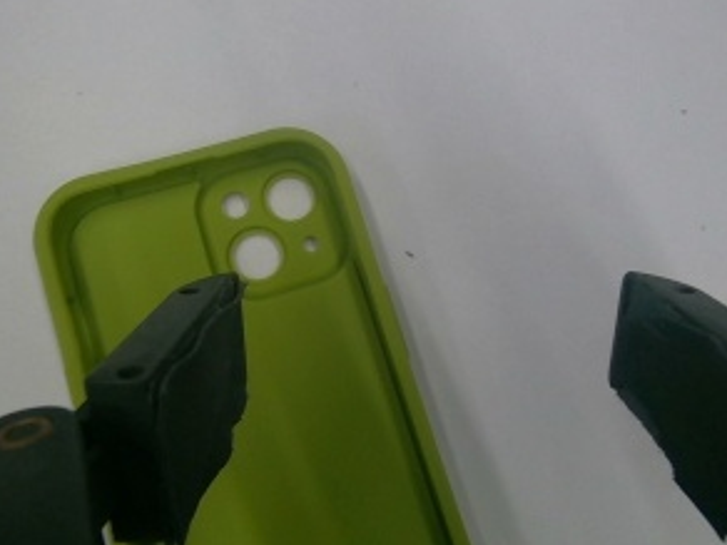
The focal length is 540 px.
### Let me check the distance from the case at [339, 384] to the spot at pixel [464, 511].
4.7 centimetres

### Which of the spot at pixel [690, 451] and the spot at pixel [242, 3] is the camera farther from?
the spot at pixel [242, 3]

### which of the case at [339, 384] and the spot at pixel [601, 13] does the camera see from farther away
the spot at pixel [601, 13]

### Where along the depth axis is the spot at pixel [464, 511], counting from the camera?
14.1 centimetres

